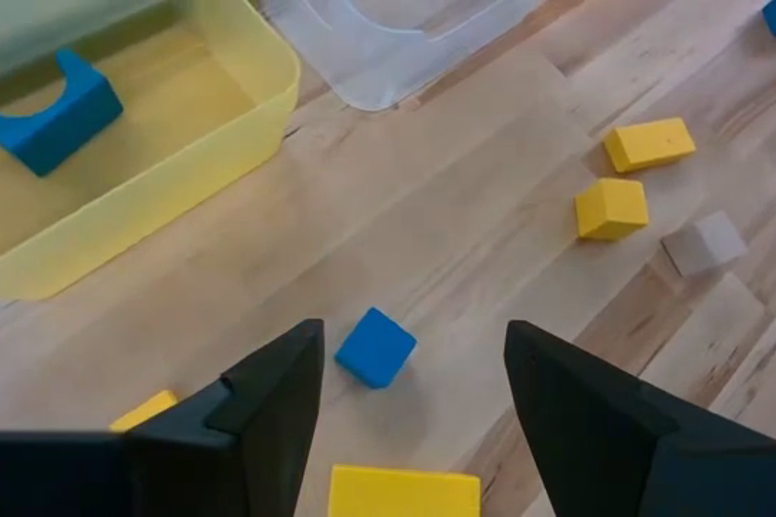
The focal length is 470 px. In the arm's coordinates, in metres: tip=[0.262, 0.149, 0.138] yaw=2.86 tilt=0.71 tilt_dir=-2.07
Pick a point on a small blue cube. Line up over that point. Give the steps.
Small blue cube: pixel (377, 346)
Where the gripper would land: (350, 391)
Offset right in the image: about 0.010 m
Offset up in the image: about 0.020 m
Image right, in the arm's axes = (cos(yaw), sin(yaw)) = (cos(2.86), sin(2.86)) = (-0.961, 0.278)
Image up, in the arm's axes = (-sin(yaw), cos(yaw)) = (-0.278, -0.961)
Move = offset right * image right + offset up * image up = 0.010 * (-0.961, 0.278) + 0.020 * (-0.278, -0.961) = (-0.015, -0.016) m
New position = tip + move = (0.262, 0.149) + (-0.015, -0.016) = (0.247, 0.133) m
Length of the move = sqrt((-0.015)^2 + (-0.016)^2) = 0.022 m
Lined up already (within 0.02 m)? 0.022 >= 0.02, so no
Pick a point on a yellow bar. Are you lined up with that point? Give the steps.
Yellow bar: pixel (404, 493)
Where the gripper would land: (350, 391)
Offset right in the image: about 0.027 m
Offset up in the image: about -0.049 m
Image right, in the arm's axes = (cos(yaw), sin(yaw)) = (cos(2.86), sin(2.86)) = (-0.961, 0.278)
Image up, in the arm's axes = (-sin(yaw), cos(yaw)) = (-0.278, -0.961)
Move = offset right * image right + offset up * image up = 0.027 * (-0.961, 0.278) + (-0.049) * (-0.278, -0.961) = (-0.012, 0.055) m
New position = tip + move = (0.262, 0.149) + (-0.012, 0.055) = (0.250, 0.204) m
Length of the move = sqrt((-0.012)^2 + 0.055^2) = 0.056 m
Lined up (within 0.02 m)? 0.056 >= 0.02, so no
